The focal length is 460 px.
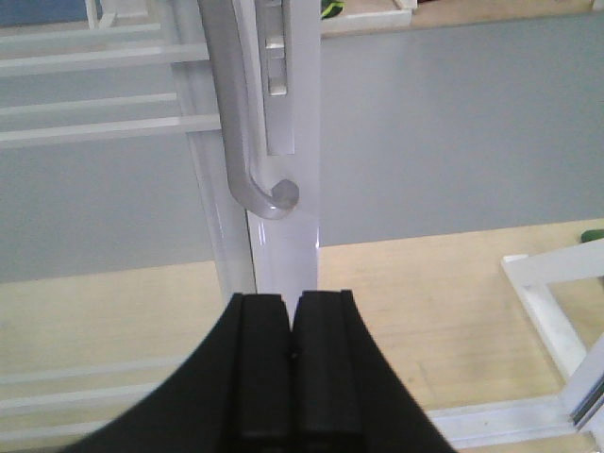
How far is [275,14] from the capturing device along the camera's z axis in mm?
363

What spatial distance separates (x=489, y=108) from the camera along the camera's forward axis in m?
1.961

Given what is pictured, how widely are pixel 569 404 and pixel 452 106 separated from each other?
1.298m

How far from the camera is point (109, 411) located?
85.2cm

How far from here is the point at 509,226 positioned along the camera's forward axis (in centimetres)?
146.4

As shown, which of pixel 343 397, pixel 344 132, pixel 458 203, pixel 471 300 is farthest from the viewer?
pixel 344 132

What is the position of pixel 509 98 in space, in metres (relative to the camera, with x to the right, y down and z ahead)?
(0.932, -0.470, 2.004)

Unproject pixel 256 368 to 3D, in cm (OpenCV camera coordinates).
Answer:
(-0.7, 3.1, 8.9)

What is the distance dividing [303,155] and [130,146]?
6.47 inches

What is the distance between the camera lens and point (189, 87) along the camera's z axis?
1.302ft

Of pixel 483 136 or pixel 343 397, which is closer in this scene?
pixel 343 397

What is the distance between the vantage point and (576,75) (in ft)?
6.947

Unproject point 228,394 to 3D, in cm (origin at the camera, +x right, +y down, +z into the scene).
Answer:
(-1.1, 3.2, 7.9)

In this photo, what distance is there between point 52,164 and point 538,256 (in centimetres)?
111.4

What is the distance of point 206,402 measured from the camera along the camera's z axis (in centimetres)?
7.6

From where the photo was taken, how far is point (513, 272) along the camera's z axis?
1.275 metres

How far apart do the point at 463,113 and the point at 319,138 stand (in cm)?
167.7

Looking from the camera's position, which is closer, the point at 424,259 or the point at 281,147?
the point at 281,147

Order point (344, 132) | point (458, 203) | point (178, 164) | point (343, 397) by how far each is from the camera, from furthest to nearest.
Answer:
point (344, 132) → point (458, 203) → point (178, 164) → point (343, 397)

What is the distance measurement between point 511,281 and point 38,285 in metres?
1.160

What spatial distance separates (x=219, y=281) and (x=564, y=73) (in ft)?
7.114

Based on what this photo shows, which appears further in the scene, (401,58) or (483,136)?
(401,58)

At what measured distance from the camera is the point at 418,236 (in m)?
1.445
